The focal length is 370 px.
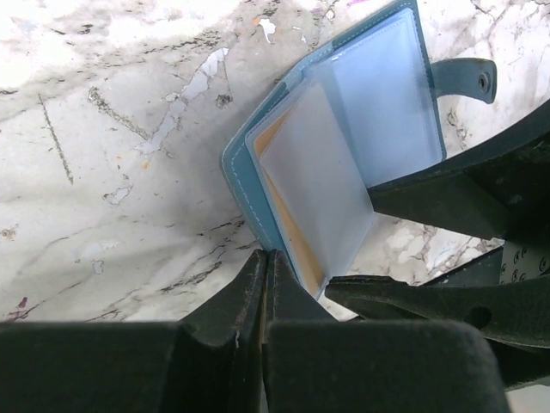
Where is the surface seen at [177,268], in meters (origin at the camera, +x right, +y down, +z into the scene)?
(-0.044, 0.028, 0.171)

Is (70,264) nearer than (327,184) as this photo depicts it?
Yes

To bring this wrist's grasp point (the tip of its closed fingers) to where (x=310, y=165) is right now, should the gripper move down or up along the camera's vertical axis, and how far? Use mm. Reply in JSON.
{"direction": "up", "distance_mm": 39}

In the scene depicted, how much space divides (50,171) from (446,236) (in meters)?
0.259

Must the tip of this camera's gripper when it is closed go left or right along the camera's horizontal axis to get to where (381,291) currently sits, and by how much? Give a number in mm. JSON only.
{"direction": "right", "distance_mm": 47}

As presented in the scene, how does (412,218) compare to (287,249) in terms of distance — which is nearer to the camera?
(287,249)

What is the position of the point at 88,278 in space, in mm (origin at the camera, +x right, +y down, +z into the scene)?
(-75, 29, 152)

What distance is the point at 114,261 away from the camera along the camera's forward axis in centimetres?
15.6

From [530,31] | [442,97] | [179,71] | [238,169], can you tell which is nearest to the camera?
[238,169]

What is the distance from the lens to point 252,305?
0.293ft

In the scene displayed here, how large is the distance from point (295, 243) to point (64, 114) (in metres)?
0.100

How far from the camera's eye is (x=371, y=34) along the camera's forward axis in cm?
18.7

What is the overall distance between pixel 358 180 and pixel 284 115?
0.224ft

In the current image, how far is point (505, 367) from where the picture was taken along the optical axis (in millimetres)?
129

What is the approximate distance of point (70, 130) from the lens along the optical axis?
0.135 meters

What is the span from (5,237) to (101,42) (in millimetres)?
77

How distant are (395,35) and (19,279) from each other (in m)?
0.205

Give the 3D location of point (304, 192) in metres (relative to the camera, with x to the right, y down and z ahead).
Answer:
(0.013, -0.006, 0.166)

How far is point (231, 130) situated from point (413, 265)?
0.175m

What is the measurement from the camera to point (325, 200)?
7.06 inches

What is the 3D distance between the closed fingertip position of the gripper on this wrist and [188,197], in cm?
4.6

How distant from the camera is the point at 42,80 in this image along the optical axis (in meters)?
0.127

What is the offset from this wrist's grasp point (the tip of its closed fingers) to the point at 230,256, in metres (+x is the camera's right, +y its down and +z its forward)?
(-0.020, 0.004, 0.035)

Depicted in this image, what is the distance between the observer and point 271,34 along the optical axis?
0.538 feet

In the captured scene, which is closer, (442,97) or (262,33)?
(262,33)

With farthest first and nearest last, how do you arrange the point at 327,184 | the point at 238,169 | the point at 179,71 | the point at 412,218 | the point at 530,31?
1. the point at 530,31
2. the point at 412,218
3. the point at 327,184
4. the point at 179,71
5. the point at 238,169

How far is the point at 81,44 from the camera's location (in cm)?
13.0
